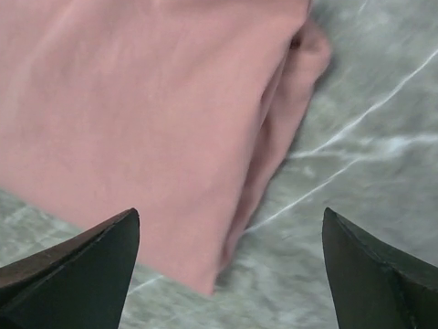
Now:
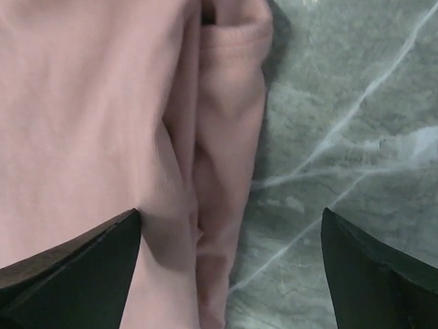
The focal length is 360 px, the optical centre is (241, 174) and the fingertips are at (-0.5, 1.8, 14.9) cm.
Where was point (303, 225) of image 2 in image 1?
[310, 187]
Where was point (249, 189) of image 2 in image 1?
[284, 156]
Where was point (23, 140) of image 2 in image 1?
[132, 85]
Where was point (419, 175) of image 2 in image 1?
[388, 165]
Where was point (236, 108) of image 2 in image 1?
[294, 100]
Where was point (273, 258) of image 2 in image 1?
[283, 210]
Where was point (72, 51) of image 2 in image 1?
[199, 39]
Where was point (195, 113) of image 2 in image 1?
[273, 97]
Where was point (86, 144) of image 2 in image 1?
[185, 100]
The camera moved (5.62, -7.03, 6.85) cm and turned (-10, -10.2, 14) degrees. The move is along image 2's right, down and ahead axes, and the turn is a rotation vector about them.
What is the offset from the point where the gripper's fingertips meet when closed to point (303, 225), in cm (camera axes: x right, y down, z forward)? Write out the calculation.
Match in image 1: (310, 187)
Lens distortion: small
Without the rotation = (310, 187) rotated by (10, 10.2, -14) degrees = (374, 97)
Parallax in y = 97 - 225 = -128 px
Pixels from centre = 97 - 174 = -77 px
Depth = (focal length * move down - pixels from centre * move ahead) / parallax = (360 * (-7.03) - (-77) * 6.85) / (-128) = (-2530.8 - (-527.45)) / (-128) = -2003.35 / (-128) = 15.7 cm
Right of the camera = (x - centre x) * depth / focal length = (303 - 241) * 15.7 / 360 = 2.7 cm
Down from the camera = (y - centre y) * depth / focal length = (225 - 174) * 15.7 / 360 = 2.2 cm
From the fingertips = (right, down, depth) - fingertips = (2.7, 2.2, 15.7) - (-0.5, 1.8, 14.9) = (3.2, 0.4, 0.8) cm
Would the fingertips close on that exact spot? maybe
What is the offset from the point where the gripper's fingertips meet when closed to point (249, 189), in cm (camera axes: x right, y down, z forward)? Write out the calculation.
Match in image 1: (284, 156)
Lens distortion: small
Without the rotation = (284, 156) rotated by (10, 10.2, -14) degrees = (339, 72)
Parallax in y = 72 - 189 = -117 px
Pixels from centre = 72 - 174 = -102 px
Depth = (focal length * move down - pixels from centre * move ahead) / parallax = (360 * (-7.03) - (-102) * 6.85) / (-117) = (-2530.8 - (-698.7)) / (-117) = -1832.1 / (-117) = 15.7 cm
Right of the camera = (x - centre x) * depth / focal length = (249 - 241) * 15.7 / 360 = 0.3 cm
Down from the camera = (y - centre y) * depth / focal length = (189 - 174) * 15.7 / 360 = 0.7 cm
From the fingertips = (right, down, depth) - fingertips = (0.3, 0.7, 15.7) - (-0.5, 1.8, 14.9) = (0.8, -1.1, 0.8) cm
Would the fingertips close on that exact spot? maybe
